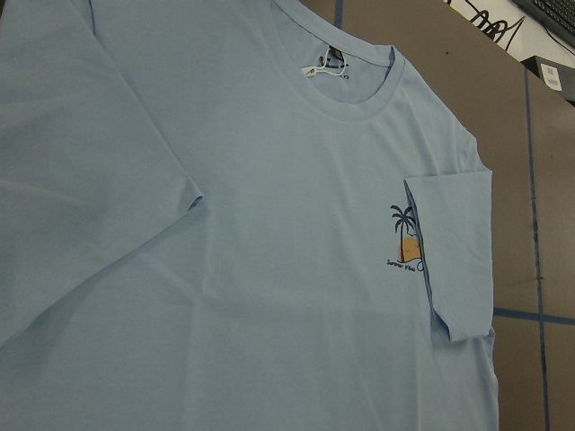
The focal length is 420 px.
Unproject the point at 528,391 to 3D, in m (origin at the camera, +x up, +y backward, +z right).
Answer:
(-0.220, -0.528, 0.306)

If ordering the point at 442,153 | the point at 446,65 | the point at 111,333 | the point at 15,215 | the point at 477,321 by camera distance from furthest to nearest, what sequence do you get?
the point at 446,65 → the point at 442,153 → the point at 477,321 → the point at 111,333 → the point at 15,215

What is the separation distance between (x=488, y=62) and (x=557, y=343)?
41.6 centimetres

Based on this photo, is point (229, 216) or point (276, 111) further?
point (276, 111)

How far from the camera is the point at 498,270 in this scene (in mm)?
531

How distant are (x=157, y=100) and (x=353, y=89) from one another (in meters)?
0.207

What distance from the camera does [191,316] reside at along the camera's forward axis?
0.935 feet

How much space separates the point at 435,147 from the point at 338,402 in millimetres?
304

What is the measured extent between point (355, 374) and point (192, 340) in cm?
15.6

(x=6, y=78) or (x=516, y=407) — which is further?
(x=516, y=407)

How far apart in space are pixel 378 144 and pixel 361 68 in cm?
8.1

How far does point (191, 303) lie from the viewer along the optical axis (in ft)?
0.940

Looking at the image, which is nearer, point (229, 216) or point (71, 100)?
point (71, 100)

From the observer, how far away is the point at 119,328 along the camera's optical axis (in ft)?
0.844

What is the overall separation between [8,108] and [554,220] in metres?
0.714

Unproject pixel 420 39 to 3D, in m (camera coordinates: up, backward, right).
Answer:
(0.217, -0.509, 0.161)

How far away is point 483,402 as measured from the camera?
0.468 m

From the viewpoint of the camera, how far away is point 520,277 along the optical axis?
0.562 metres

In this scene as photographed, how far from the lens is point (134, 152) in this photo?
279mm

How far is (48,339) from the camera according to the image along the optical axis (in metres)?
0.234

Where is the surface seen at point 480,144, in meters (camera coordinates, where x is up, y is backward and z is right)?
(0.098, -0.554, 0.255)

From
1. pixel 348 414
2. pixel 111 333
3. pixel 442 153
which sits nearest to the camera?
pixel 111 333

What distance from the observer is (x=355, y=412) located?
0.357 m
